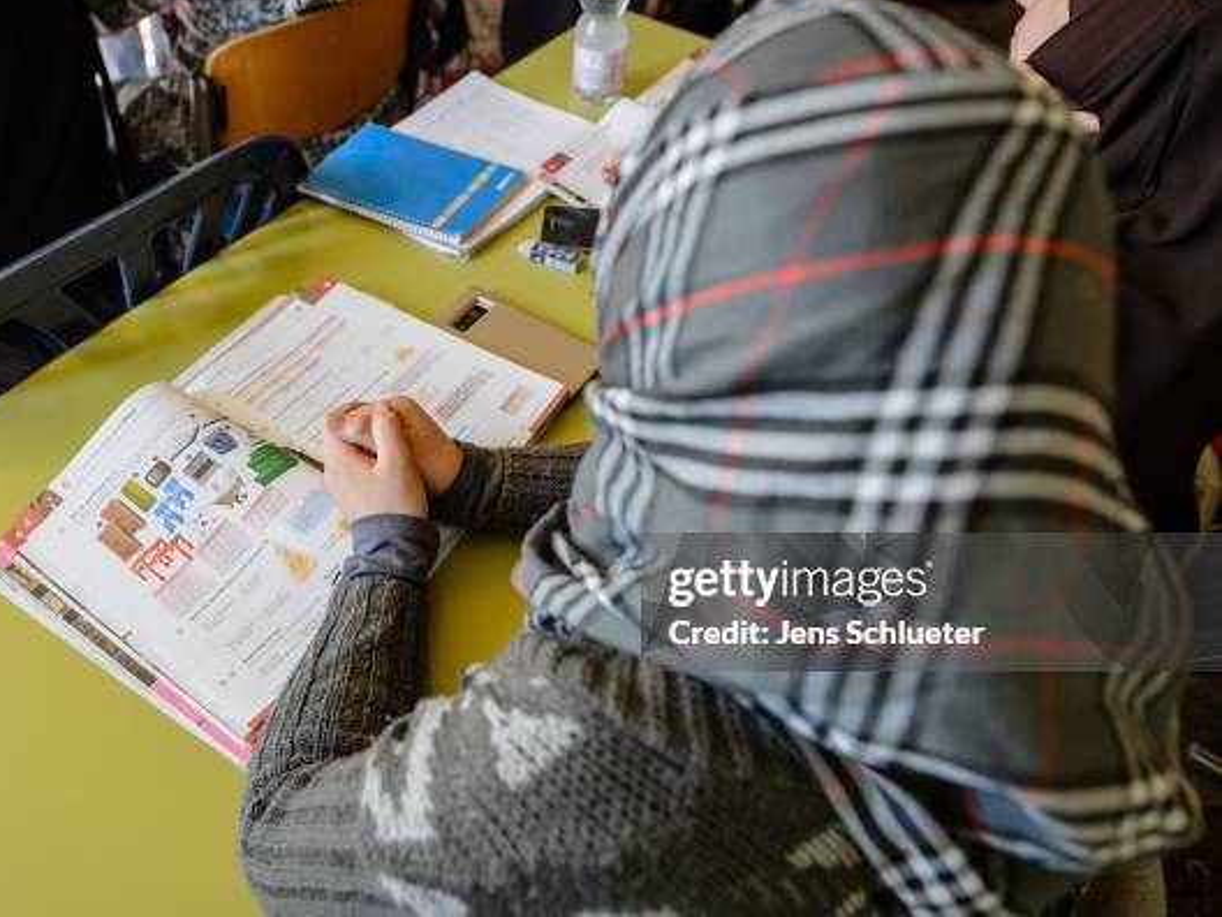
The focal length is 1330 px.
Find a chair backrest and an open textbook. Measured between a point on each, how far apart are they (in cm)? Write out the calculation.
Chair backrest: pixel (75, 262), depth ~ 99.1 cm
Open textbook: pixel (239, 501), depth ~ 91.6 cm
Difference across the image ~ 22.2 cm
Depth difference = 99.1 - 91.6 = 7.5 cm
Total distance = sqrt(difference across the image**2 + depth difference**2) = sqrt(22.2**2 + 7.5**2) = 23.4 cm
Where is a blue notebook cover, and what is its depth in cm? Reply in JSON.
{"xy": [413, 184], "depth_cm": 117.7}
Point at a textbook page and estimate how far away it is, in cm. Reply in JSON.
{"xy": [366, 367], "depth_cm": 102.6}
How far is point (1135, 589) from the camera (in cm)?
60.8
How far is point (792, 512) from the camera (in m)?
0.586
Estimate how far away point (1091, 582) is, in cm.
58.8
